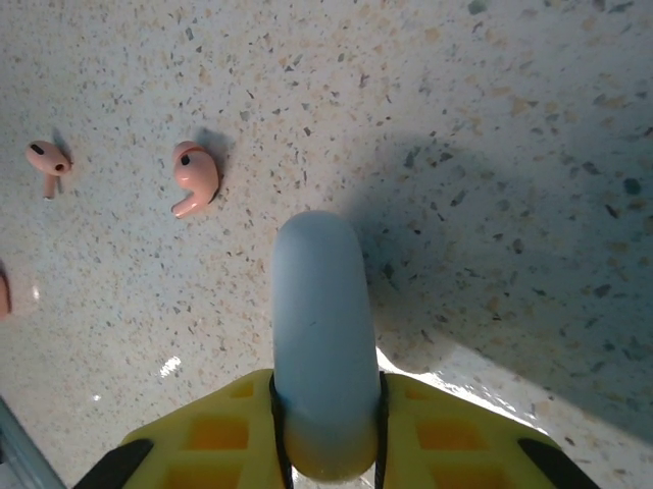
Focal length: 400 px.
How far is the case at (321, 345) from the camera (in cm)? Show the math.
Physical size: about 2.1 cm
Endpoints: (274, 350), (375, 341)
Apparent size = sqrt((375 - 274)^2 + (350 - 341)^2) = 101 px
Distance = focal length * physical size / apparent size = 400 * 2.1 / 101 = 8.3 cm
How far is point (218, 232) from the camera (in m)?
0.15
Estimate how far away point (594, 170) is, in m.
0.08
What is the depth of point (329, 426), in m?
0.07
